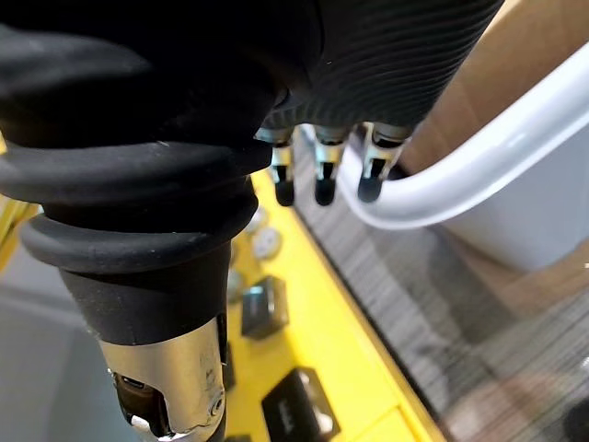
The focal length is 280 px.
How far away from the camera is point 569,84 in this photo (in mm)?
126

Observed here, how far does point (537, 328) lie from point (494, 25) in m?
0.51

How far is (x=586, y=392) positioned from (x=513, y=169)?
0.47m

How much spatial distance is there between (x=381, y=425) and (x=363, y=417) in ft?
0.10

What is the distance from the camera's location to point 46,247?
0.162ft

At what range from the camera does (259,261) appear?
29.38 inches

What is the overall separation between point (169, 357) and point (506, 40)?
21.5 centimetres

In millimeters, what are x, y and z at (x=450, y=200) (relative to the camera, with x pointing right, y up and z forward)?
(89, 18, 155)

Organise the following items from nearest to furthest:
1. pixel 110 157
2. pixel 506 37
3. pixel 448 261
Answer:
1. pixel 110 157
2. pixel 506 37
3. pixel 448 261

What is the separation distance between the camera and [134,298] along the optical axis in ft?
0.19

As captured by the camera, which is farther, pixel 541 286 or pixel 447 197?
pixel 541 286

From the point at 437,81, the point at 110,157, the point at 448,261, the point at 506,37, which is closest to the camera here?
the point at 110,157

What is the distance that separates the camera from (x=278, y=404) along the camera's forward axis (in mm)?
454

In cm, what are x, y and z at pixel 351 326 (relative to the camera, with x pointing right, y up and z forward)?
(11.2, -17.0, 50.4)

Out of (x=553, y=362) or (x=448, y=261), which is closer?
(x=553, y=362)

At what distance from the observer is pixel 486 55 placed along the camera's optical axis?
0.508 feet

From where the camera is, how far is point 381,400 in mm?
423

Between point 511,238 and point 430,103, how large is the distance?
0.918ft

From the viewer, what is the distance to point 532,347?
17.75 inches

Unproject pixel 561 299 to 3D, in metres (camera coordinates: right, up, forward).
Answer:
(0.435, -0.107, 0.441)

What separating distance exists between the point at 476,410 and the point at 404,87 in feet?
1.99

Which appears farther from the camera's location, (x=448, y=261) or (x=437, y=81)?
(x=448, y=261)

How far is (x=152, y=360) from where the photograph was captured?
0.215 ft
